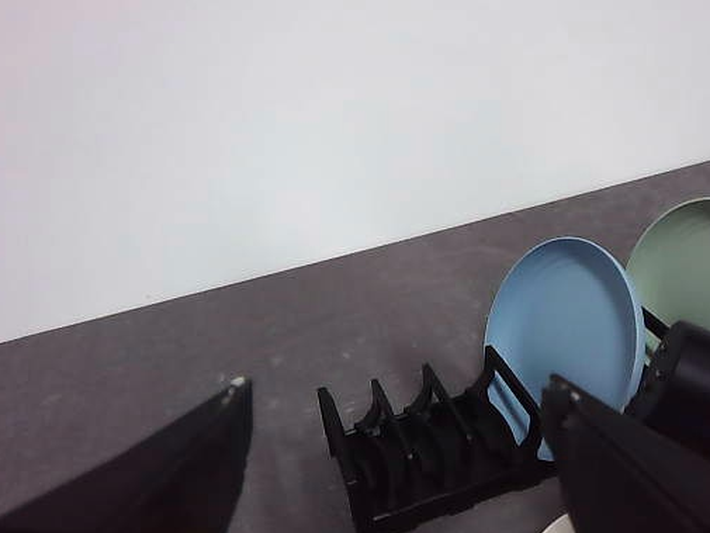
- Quick sanity check: the blue plate at x=564, y=332 more than 40 inches out from the camera?
= no
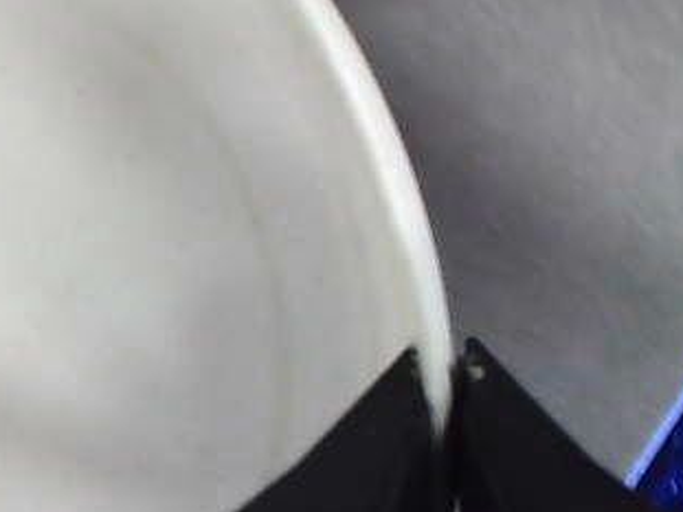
- Quick sanity check: the point at x=532, y=431 more than 2 inches out from the camera?
= yes
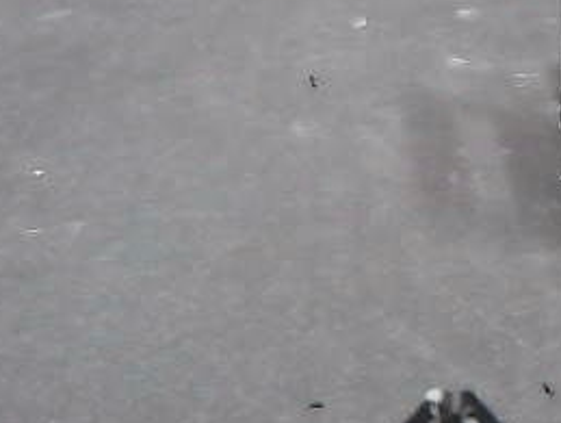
- Quick sanity check: the point at x=276, y=272 more than 30 inches out from the camera?
= no
